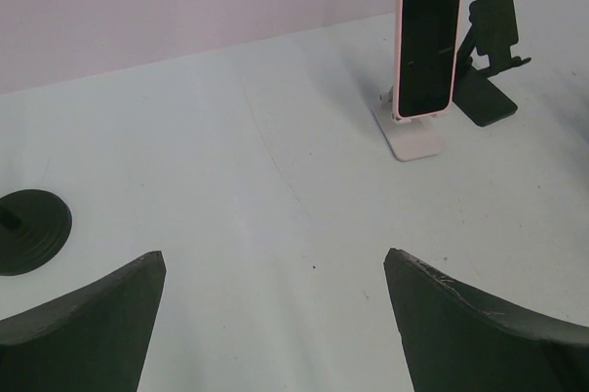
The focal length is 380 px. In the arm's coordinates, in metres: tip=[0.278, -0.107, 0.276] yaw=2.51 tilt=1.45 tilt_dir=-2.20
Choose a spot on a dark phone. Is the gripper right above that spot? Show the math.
Dark phone: pixel (429, 14)
Where the gripper would land: (285, 378)
Offset right in the image ~ 0.166 m
Offset up in the image ~ 0.347 m
Image right, in the arm's axes = (cos(yaw), sin(yaw)) = (cos(2.51), sin(2.51)) = (-0.807, 0.590)
Image up, in the arm's axes = (-sin(yaw), cos(yaw)) = (-0.590, -0.807)
Move = offset right * image right + offset up * image up = 0.166 * (-0.807, 0.590) + 0.347 * (-0.590, -0.807) = (-0.339, -0.182) m
New position = tip + move = (0.278, -0.107) + (-0.339, -0.182) = (-0.061, -0.289) m
Distance to move = sqrt((-0.339)**2 + (-0.182)**2) = 0.385 m
Lined up (within 0.02 m)? 0.385 >= 0.02, so no
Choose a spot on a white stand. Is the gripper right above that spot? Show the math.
White stand: pixel (412, 138)
Where the gripper would land: (285, 378)
Offset right in the image ~ 0.175 m
Offset up in the image ~ 0.299 m
Image right, in the arm's axes = (cos(yaw), sin(yaw)) = (cos(2.51), sin(2.51)) = (-0.807, 0.590)
Image up, in the arm's axes = (-sin(yaw), cos(yaw)) = (-0.590, -0.807)
Move = offset right * image right + offset up * image up = 0.175 * (-0.807, 0.590) + 0.299 * (-0.590, -0.807) = (-0.318, -0.138) m
New position = tip + move = (0.278, -0.107) + (-0.318, -0.138) = (-0.040, -0.245) m
Distance to move = sqrt((-0.318)**2 + (-0.138)**2) = 0.347 m
Lined up (within 0.02 m)? 0.347 >= 0.02, so no
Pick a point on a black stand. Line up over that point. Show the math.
Black stand: pixel (21, 230)
Where the gripper would land: (285, 378)
Offset right in the image ~ -0.306 m
Offset up in the image ~ 0.158 m
Image right, in the arm's axes = (cos(yaw), sin(yaw)) = (cos(2.51), sin(2.51)) = (-0.807, 0.590)
Image up, in the arm's axes = (-sin(yaw), cos(yaw)) = (-0.590, -0.807)
Move = offset right * image right + offset up * image up = -0.306 * (-0.807, 0.590) + 0.158 * (-0.590, -0.807) = (0.154, -0.308) m
New position = tip + move = (0.278, -0.107) + (0.154, -0.308) = (0.432, -0.415) m
Distance to move = sqrt(0.154**2 + (-0.308)**2) = 0.344 m
Lined up already (within 0.02 m)? 0.344 >= 0.02, so no
